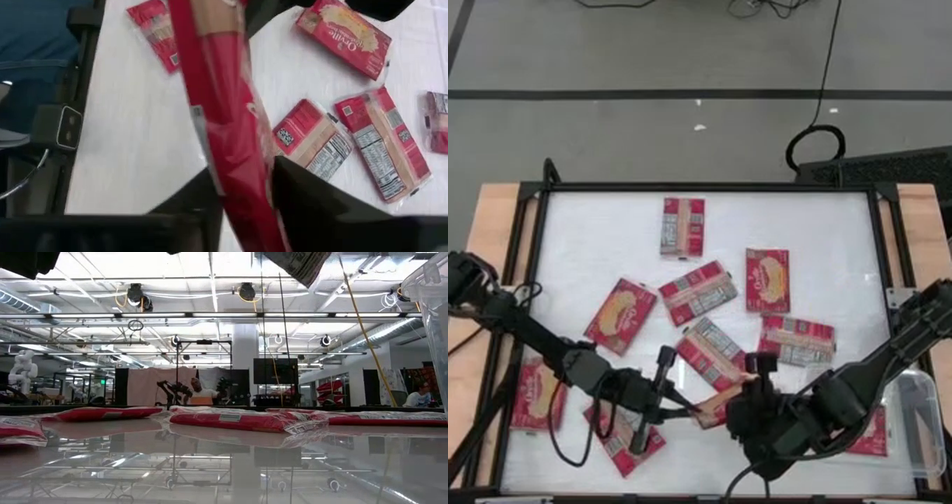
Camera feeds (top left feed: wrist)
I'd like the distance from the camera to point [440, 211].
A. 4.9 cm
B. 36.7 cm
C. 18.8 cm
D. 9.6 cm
B. 36.7 cm
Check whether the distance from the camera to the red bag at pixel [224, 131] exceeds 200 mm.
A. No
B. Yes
A. No
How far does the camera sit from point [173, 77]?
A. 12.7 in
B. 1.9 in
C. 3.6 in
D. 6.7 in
A. 12.7 in
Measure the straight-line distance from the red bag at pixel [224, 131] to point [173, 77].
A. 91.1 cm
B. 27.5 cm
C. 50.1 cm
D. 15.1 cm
B. 27.5 cm
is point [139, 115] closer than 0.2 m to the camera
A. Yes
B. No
B. No
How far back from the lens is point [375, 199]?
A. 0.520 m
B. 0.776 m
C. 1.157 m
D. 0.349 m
D. 0.349 m
